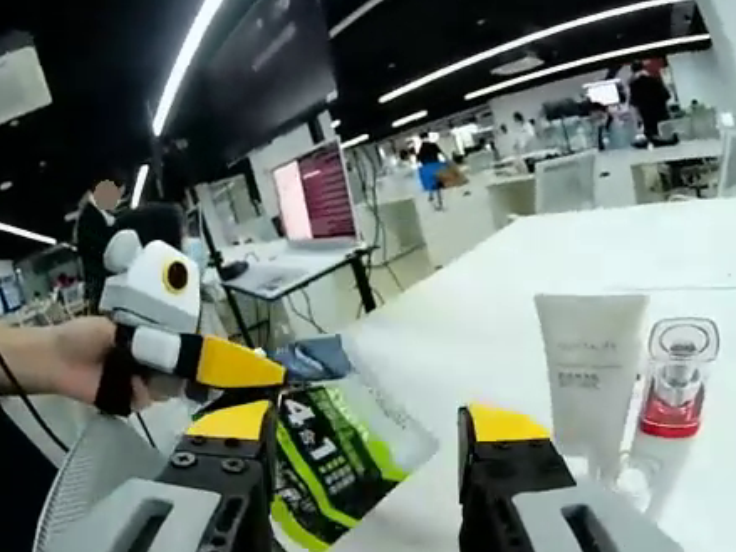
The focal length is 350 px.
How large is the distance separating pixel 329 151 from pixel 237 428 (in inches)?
29.28

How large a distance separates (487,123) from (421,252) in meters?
2.724

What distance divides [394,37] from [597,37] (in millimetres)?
3296

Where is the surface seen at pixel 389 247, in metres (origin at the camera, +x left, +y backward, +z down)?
(-0.254, -4.081, -0.327)

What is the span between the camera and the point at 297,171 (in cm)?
87.8

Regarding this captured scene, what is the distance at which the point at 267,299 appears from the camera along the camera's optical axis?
0.655 metres

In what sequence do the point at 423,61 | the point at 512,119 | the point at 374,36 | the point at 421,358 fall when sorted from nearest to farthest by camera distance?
the point at 421,358 < the point at 374,36 < the point at 423,61 < the point at 512,119

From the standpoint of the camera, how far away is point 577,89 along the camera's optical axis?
14.011ft

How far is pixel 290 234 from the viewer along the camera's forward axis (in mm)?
990

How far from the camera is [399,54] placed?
4.011 meters

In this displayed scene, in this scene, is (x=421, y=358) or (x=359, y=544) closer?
(x=359, y=544)

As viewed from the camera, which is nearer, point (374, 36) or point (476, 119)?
point (374, 36)

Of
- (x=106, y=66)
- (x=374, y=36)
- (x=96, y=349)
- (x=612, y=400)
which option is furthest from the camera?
(x=374, y=36)

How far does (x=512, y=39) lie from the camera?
3796 millimetres

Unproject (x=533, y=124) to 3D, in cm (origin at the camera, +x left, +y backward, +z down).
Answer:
(-264.0, -475.8, -230.7)

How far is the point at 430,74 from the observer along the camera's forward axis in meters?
4.650

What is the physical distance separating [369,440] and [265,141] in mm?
805

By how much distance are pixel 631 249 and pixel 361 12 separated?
3361mm

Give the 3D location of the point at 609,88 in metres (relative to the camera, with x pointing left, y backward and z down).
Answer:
(-3.483, -3.628, -2.550)

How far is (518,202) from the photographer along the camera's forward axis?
8.162 feet

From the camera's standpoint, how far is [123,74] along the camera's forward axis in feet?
7.715

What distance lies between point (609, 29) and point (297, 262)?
5.727 meters

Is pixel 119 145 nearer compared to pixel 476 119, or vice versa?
pixel 119 145
